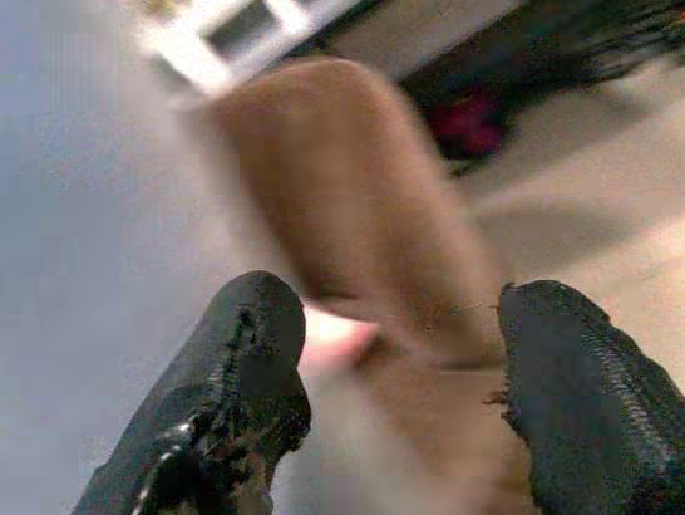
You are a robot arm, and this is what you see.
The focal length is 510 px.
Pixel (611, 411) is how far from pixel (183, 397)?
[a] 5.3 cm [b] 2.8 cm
a
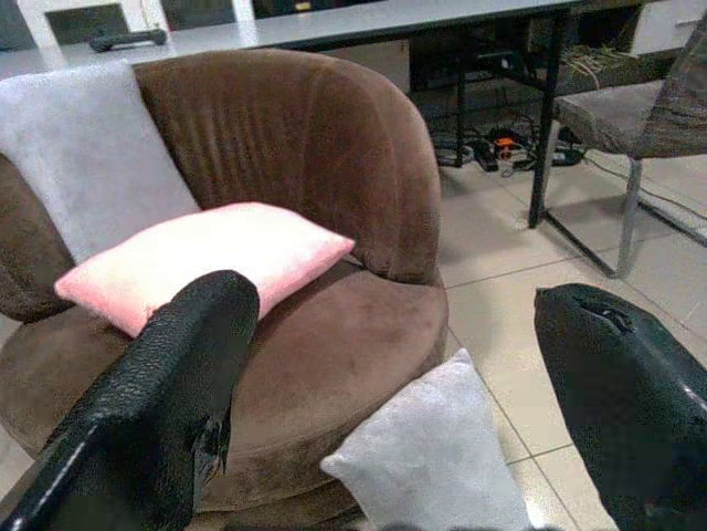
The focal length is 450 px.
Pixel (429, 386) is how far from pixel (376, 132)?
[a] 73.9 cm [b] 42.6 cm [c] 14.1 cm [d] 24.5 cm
b
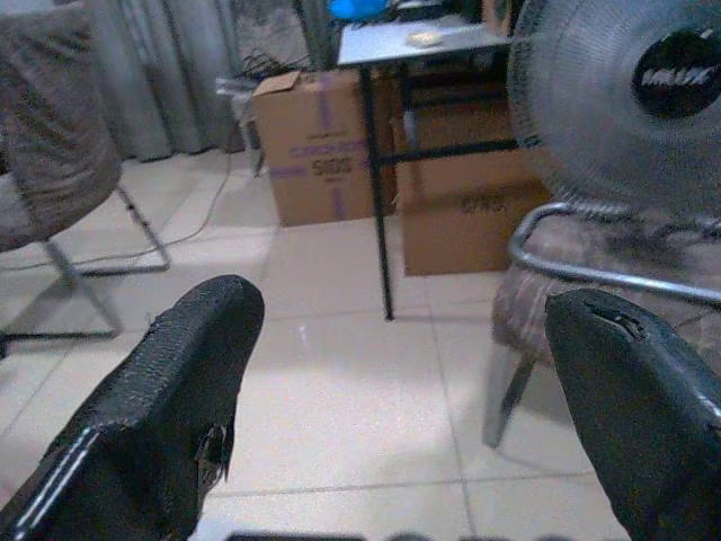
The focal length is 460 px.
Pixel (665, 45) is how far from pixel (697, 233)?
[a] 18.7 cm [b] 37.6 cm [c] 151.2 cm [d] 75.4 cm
b
